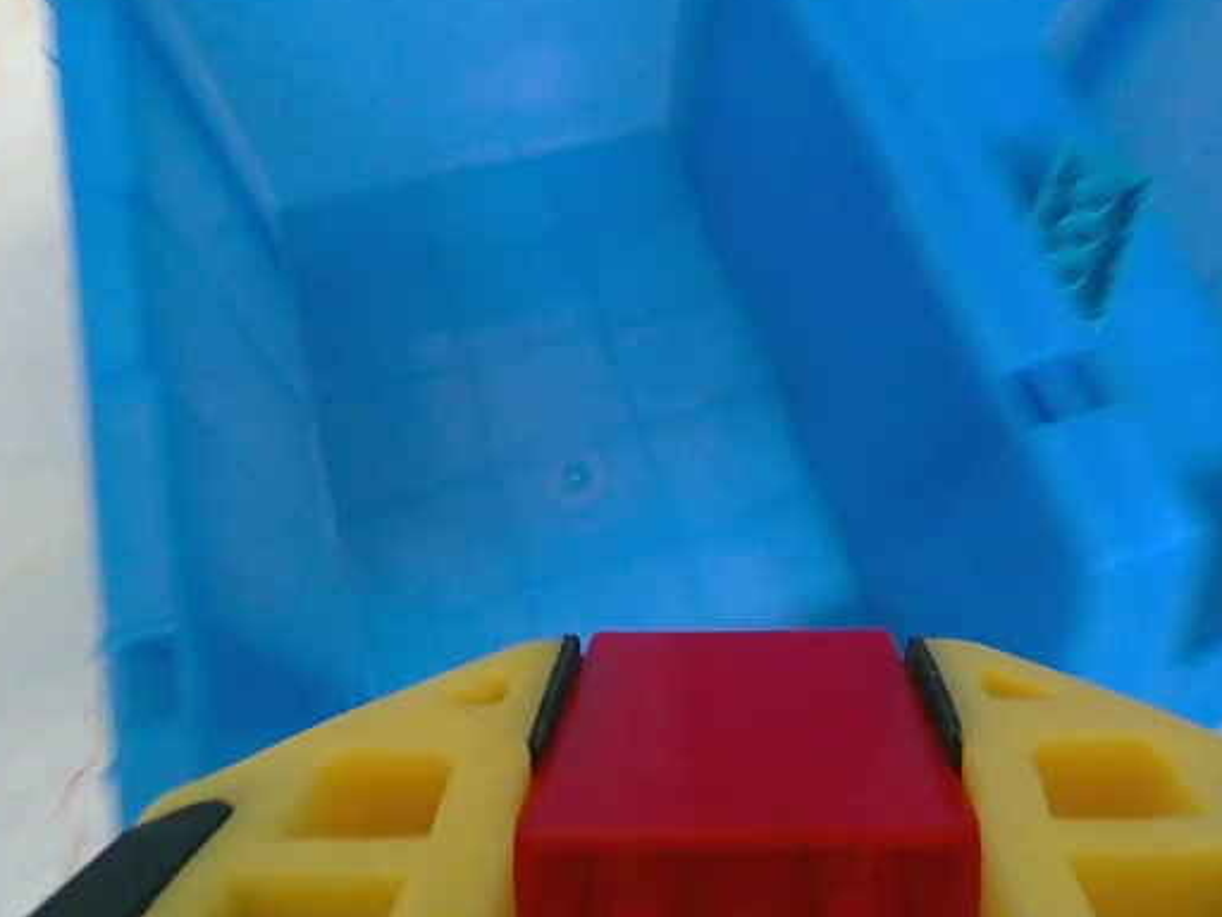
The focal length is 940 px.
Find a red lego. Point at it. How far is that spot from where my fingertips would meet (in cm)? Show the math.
Where the fingertips would meet: pixel (749, 694), depth ≈ 9.4 cm
Red lego: pixel (745, 762), depth ≈ 6.5 cm
Ahead = object depth - fingertip depth = 6.5 - 9.4 = -2.9 cm
Right of the fingertips ≈ -0.1 cm
Down from the fingertips ≈ -0.6 cm
Straight-line distance = √(ahead² + right² + down²) = √((-2.9)² + (-0.1)² + (-0.6)²) = 3.0 cm
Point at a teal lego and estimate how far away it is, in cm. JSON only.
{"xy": [1084, 230], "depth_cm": 30.1}
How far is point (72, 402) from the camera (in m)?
0.25
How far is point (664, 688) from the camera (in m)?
0.08
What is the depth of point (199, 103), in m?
0.23
